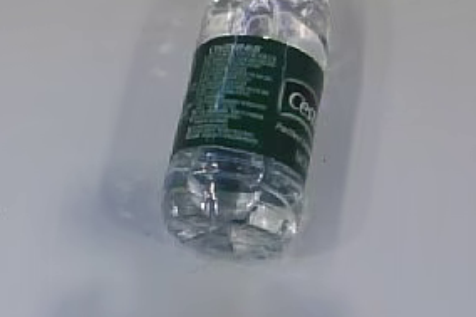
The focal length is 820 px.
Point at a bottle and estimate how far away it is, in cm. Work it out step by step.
Pixel: (245, 135)
Edges: (195, 61), (322, 81)
Size in pixels = √((322 - 195)² + (81 - 61)²) = 129 px
True size ≈ 5.6 cm
Depth = focal length × true size / size in pixels = 820 × 5.6 / 129 = 35.6 cm
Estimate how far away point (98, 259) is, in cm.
39.0
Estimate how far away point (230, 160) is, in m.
0.334
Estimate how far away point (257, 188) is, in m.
0.334
